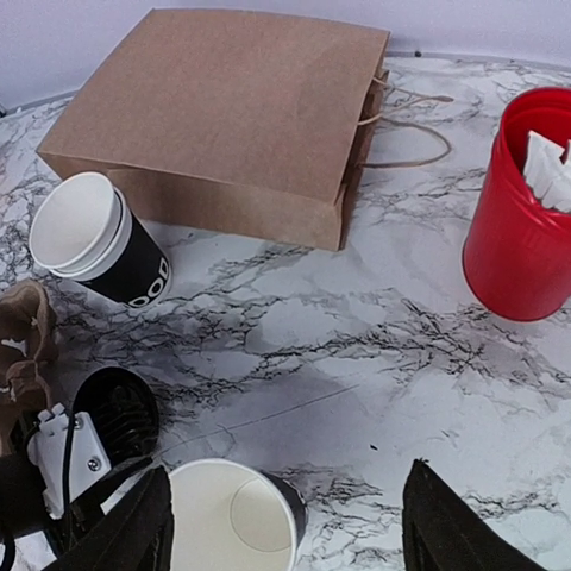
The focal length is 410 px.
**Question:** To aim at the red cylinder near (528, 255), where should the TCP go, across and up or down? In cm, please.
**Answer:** right: 14.9, up: 0.7

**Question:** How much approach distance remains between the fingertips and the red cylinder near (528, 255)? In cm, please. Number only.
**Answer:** 14.2

